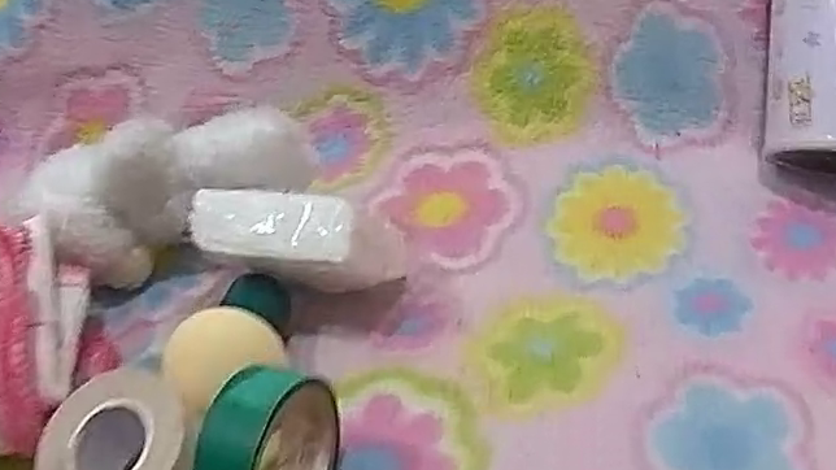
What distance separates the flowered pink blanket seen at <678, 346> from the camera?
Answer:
Approx. 30.2 cm.
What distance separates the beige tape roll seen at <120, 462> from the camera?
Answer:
Approx. 25.6 cm.
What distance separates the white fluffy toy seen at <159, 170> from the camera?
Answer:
Approx. 31.5 cm.
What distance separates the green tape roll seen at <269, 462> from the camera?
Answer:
Approx. 25.3 cm.
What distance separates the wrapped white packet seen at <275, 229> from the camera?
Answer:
Approx. 30.0 cm.
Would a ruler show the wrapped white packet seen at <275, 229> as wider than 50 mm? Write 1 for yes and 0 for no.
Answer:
0
